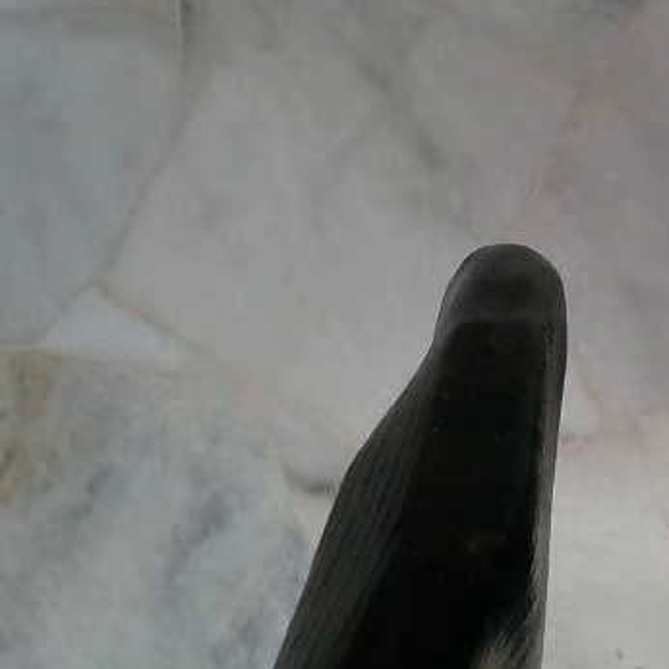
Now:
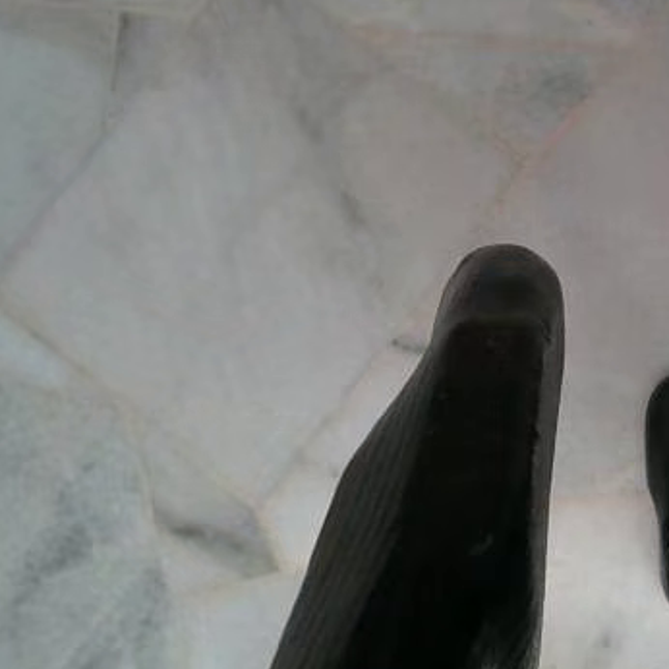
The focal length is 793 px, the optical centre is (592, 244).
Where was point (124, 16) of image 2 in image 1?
[185, 1]
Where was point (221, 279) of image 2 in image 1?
[314, 240]
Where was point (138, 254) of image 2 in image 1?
[232, 228]
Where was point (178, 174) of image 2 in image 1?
[259, 146]
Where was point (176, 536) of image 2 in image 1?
[309, 494]
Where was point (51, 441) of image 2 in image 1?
[178, 419]
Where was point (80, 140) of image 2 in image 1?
[161, 127]
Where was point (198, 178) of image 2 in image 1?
[277, 146]
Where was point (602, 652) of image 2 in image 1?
out of view
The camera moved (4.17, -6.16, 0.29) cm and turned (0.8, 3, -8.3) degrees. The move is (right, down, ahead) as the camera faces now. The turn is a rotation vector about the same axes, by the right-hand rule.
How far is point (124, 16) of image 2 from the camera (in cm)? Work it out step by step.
Match in image 1: (185, 1)
Lens distortion: small
Corrected for the turn = (185, 1) rotated by (-0.8, -3, 8.3) degrees = (173, -54)
Shift in y = -54 - 16 = -70 px
Pixels from centre = -54 - 244 = -298 px
Depth = (focal length * move down - pixels from centre * move ahead) / shift = (793 * (-6.16) - (-298) * 0.29) / (-70) = (-4884.88 - (-86.42)) / (-70) = -4798.46 / (-70) = 68.5 cm
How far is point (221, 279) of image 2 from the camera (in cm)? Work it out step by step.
Match in image 1: (314, 240)
Lens distortion: small
Corrected for the turn = (314, 240) rotated by (-0.8, -3, 8.3) degrees = (269, 207)
Shift in y = 207 - 279 = -72 px
Pixels from centre = 207 - 244 = -37 px
Depth = (focal length * move down - pixels from centre * move ahead) / shift = (793 * (-6.16) - (-37) * 0.29) / (-72) = (-4884.88 - (-10.73)) / (-72) = -4874.15 / (-72) = 67.7 cm
